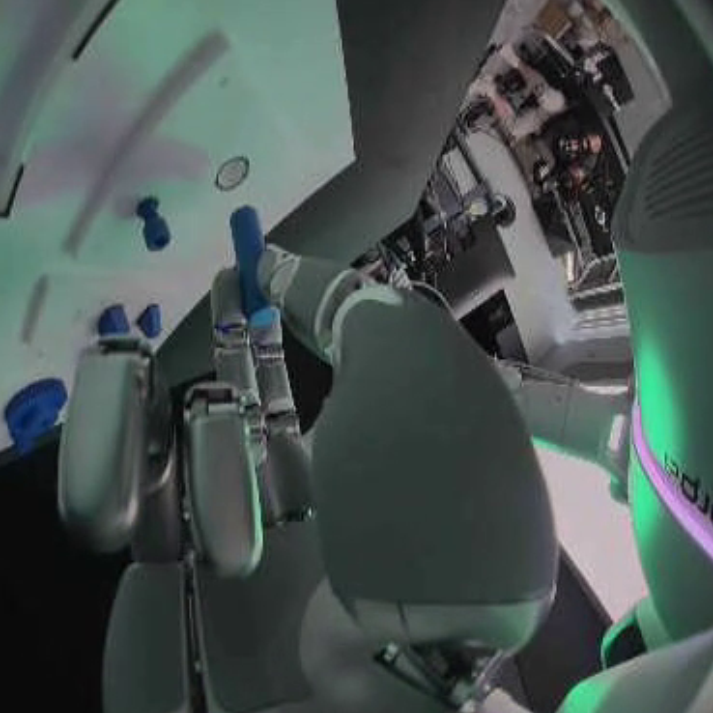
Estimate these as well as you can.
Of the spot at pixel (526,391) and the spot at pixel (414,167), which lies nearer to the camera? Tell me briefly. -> The spot at pixel (414,167), I think.
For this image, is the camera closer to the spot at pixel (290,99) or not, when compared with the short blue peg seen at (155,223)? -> No
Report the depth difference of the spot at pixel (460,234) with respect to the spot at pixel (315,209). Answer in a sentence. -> It's 46.9 inches deeper.
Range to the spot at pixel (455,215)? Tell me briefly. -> Approximately 55.4 inches.
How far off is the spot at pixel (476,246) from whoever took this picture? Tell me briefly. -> About 56.6 inches from the camera.
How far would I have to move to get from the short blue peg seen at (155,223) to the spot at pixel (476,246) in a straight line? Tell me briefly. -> Just about 64.7 inches.
